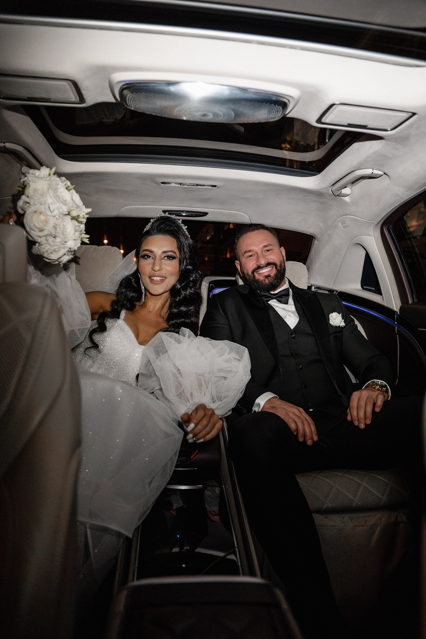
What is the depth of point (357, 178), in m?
1.397
